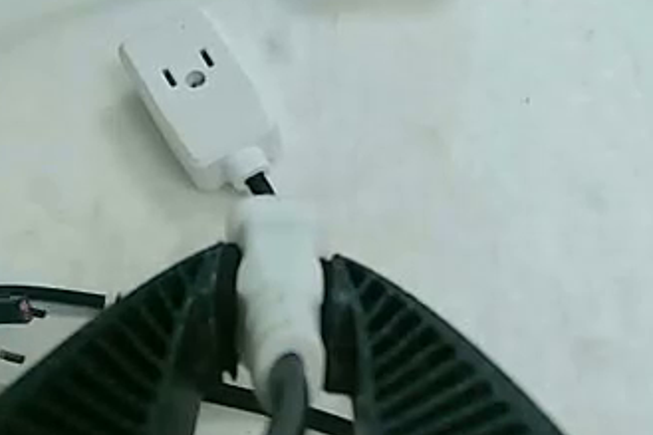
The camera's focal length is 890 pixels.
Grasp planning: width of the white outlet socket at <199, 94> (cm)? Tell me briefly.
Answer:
Just about 3.0 cm.
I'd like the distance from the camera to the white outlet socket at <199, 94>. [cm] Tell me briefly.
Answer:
Around 25.1 cm.
